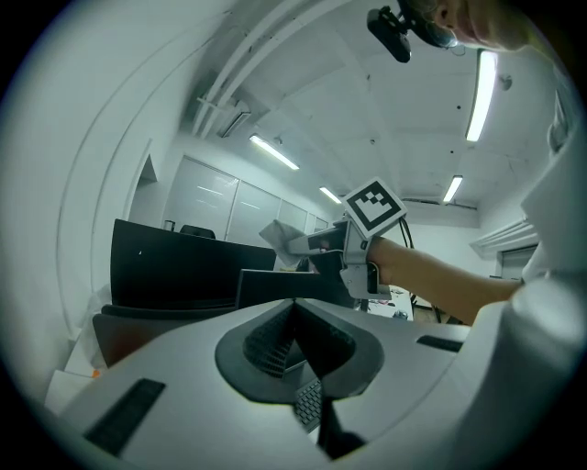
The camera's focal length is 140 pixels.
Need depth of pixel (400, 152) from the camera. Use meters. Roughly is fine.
about 2.3 m
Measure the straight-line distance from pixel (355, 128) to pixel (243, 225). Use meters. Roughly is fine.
about 3.0 m
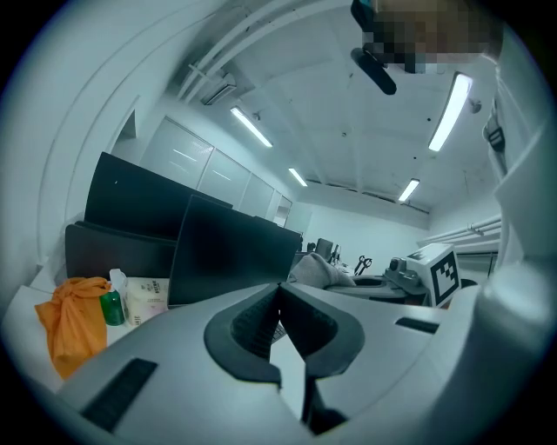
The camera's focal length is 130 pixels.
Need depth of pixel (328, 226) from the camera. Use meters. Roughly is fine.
about 4.8 m
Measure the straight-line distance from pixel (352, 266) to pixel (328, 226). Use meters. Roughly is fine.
about 1.7 m
